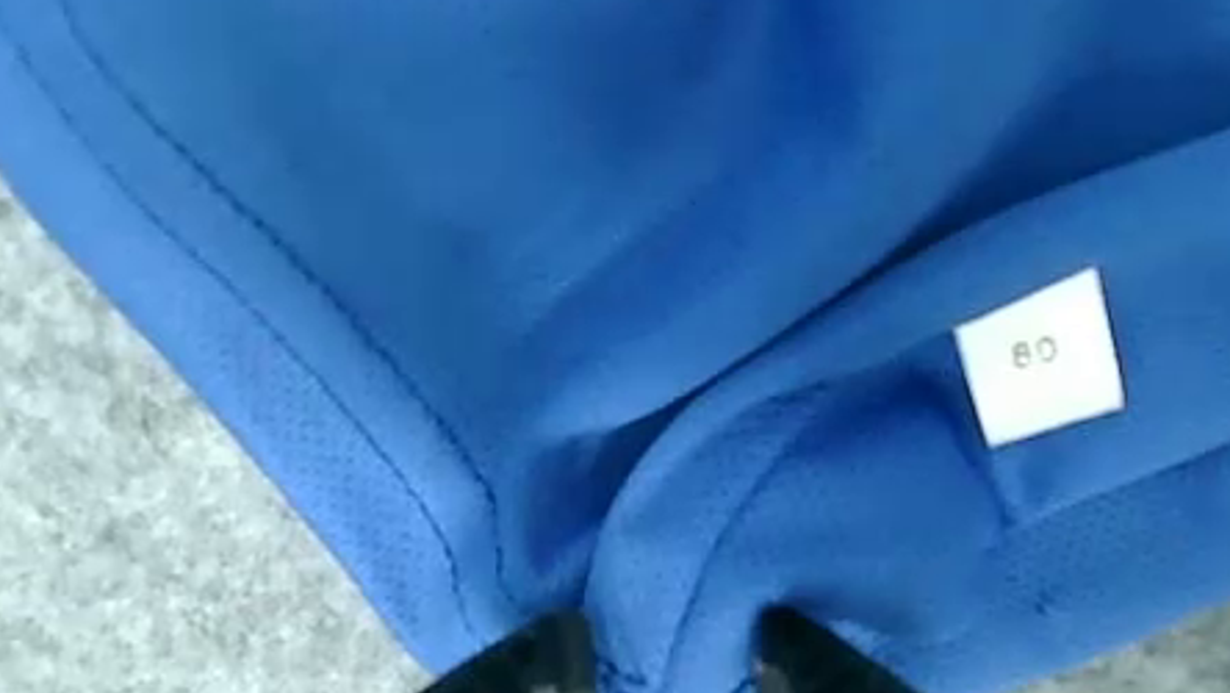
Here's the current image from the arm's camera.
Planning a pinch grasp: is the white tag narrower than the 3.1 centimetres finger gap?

Yes

